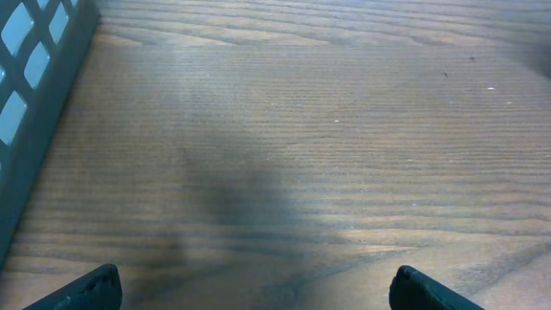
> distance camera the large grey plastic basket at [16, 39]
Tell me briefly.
About 146 millimetres.
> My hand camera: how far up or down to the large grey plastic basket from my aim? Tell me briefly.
You need 65 millimetres up.
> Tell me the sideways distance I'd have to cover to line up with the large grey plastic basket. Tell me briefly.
112 millimetres left, roughly.
